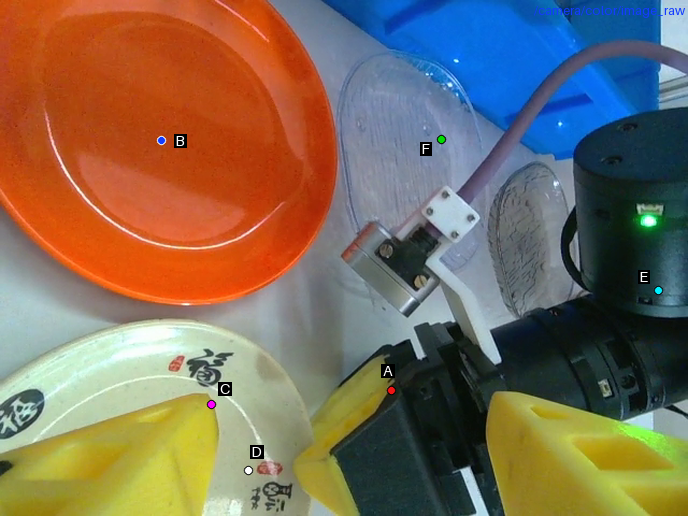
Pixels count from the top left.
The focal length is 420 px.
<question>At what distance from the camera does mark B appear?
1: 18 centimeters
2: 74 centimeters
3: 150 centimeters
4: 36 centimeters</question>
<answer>1</answer>
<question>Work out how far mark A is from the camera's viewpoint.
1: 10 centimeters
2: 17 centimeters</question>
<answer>2</answer>
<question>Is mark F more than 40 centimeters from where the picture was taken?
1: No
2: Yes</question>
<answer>1</answer>
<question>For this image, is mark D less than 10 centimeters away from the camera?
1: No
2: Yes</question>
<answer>1</answer>
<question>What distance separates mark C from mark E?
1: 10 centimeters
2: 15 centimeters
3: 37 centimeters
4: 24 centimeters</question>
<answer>2</answer>
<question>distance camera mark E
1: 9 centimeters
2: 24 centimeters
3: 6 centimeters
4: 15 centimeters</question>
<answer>4</answer>
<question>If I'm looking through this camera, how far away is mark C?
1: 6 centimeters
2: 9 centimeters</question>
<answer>2</answer>
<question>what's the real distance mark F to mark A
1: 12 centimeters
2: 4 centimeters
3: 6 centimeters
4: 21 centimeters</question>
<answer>4</answer>
